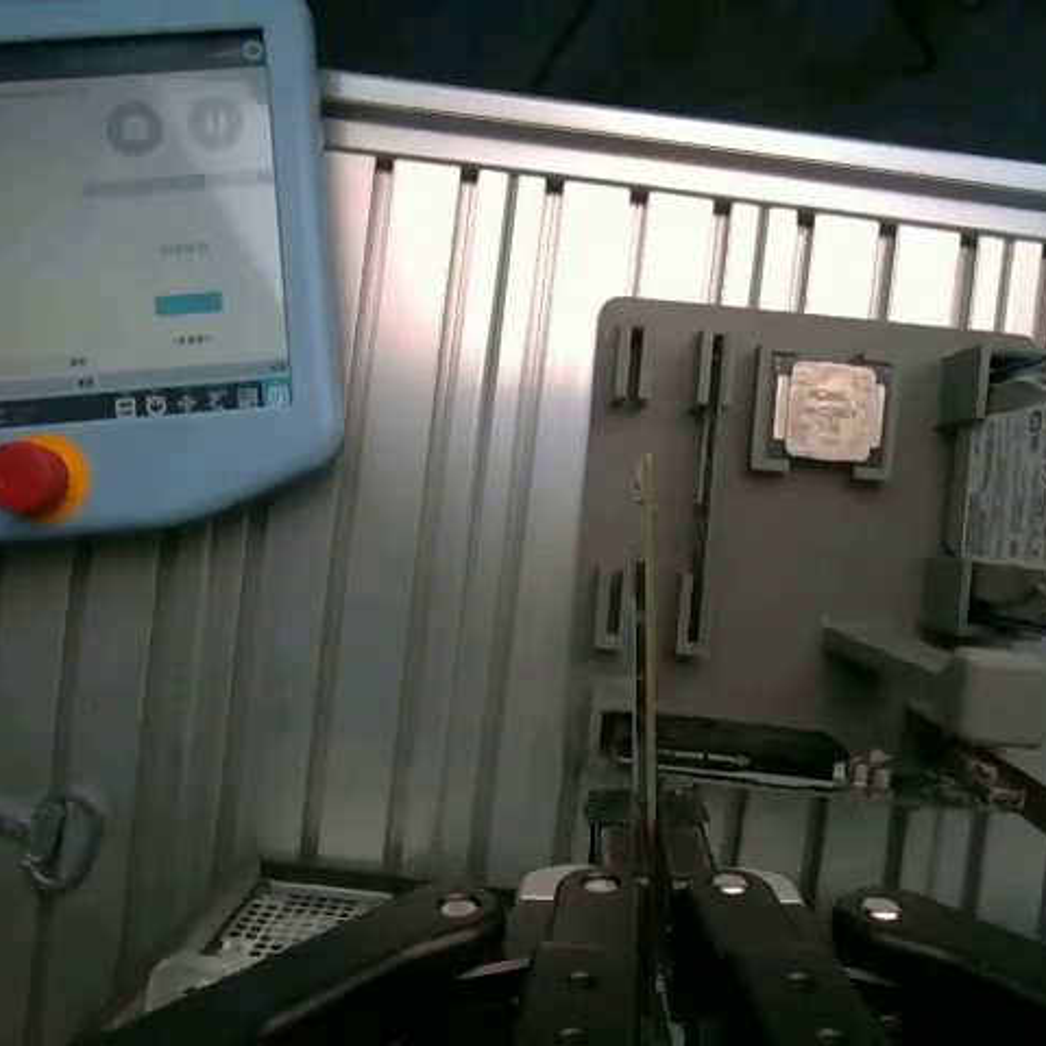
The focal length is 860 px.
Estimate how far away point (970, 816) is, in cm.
40.9
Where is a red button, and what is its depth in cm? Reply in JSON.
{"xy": [25, 473], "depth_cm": 33.7}
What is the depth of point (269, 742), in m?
0.398
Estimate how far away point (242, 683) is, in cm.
39.7
